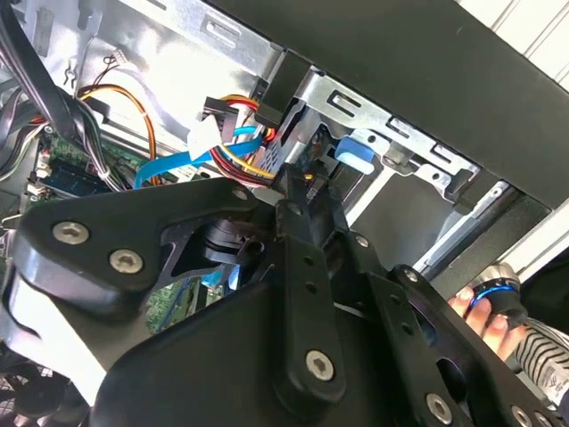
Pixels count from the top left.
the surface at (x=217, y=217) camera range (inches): 3.9
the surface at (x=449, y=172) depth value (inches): 5.6
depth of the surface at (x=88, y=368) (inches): 2.4
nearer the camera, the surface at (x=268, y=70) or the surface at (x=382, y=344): surface at (x=382, y=344)
